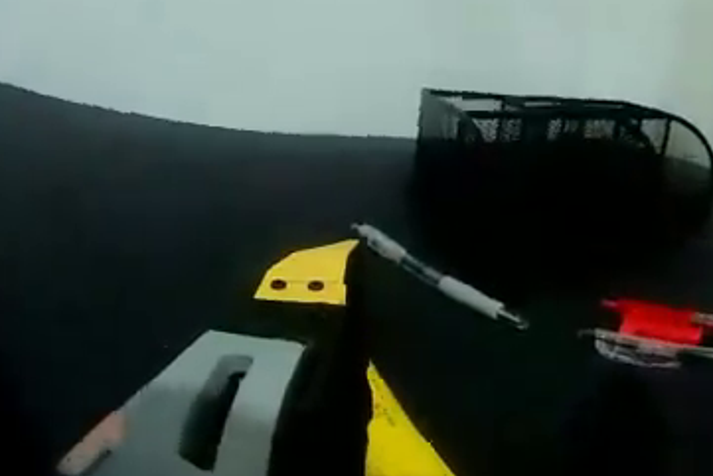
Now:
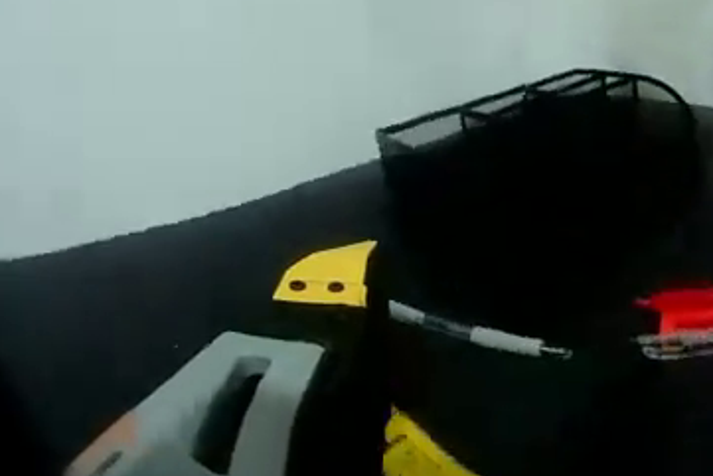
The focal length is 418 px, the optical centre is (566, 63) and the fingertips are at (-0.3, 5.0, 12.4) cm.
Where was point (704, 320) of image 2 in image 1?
[664, 334]
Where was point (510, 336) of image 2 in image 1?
[476, 293]
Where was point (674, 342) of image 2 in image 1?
[629, 345]
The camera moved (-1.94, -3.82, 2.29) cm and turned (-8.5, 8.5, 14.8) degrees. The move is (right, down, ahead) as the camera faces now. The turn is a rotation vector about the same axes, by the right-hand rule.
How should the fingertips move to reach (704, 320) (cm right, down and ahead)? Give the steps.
Same point in image 1: (664, 334)
Lens distortion: too large to triangulate
Depth by eye ~ 18.0 cm
Right of the camera ~ 7.2 cm
Down from the camera ~ 13.5 cm
From the fingertips = (right, down, depth) - fingertips = (7.2, 13.5, 18.0) - (-0.3, 5.0, 12.4) = (7.5, 8.5, 5.6) cm
Would the fingertips close on that exact spot? no
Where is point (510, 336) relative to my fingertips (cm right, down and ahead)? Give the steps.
Same point in image 1: (476, 293)
Lens distortion: too large to triangulate
Depth by eye ~ 18.6 cm
Right of the camera ~ -2.9 cm
Down from the camera ~ 14.5 cm
From the fingertips = (right, down, depth) - fingertips = (-2.9, 14.5, 18.6) - (-0.3, 5.0, 12.4) = (-2.6, 9.5, 6.2) cm
Would the fingertips close on that exact spot? no
